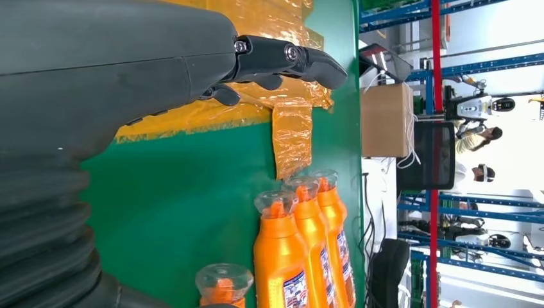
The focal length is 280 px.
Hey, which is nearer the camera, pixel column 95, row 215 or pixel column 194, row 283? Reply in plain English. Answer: Of the two, pixel column 95, row 215 and pixel column 194, row 283, the one nearest the camera is pixel column 95, row 215.
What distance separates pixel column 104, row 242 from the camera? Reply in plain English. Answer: Judging by eye, pixel column 104, row 242 is 22.4 centimetres from the camera.
